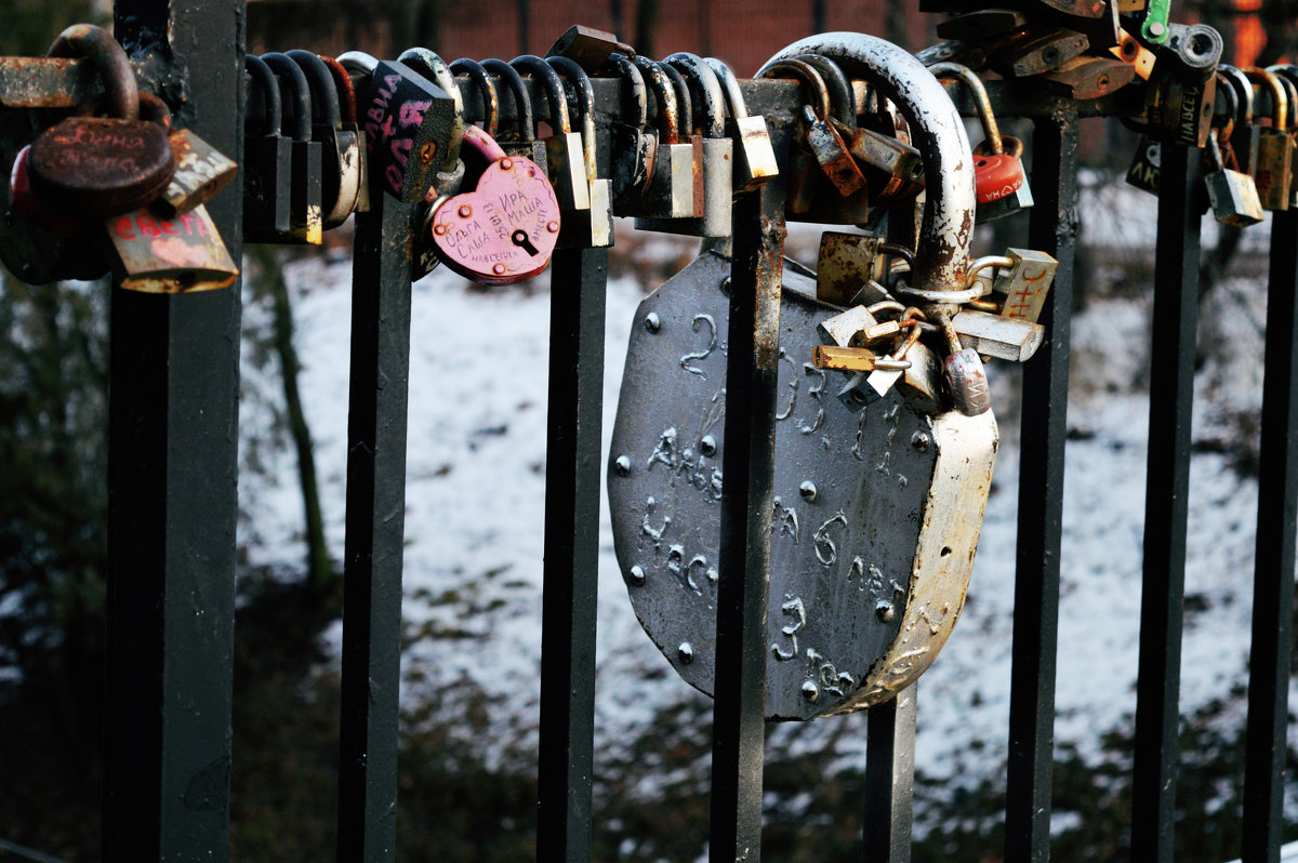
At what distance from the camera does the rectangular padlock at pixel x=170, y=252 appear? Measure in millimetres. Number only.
905

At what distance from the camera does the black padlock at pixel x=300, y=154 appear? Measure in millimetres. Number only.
1009

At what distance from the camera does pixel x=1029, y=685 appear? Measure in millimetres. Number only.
1414

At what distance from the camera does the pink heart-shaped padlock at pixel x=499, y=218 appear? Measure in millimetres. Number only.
1048

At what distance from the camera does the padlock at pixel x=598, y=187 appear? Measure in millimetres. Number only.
1106

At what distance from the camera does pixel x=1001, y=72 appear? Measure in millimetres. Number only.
1336

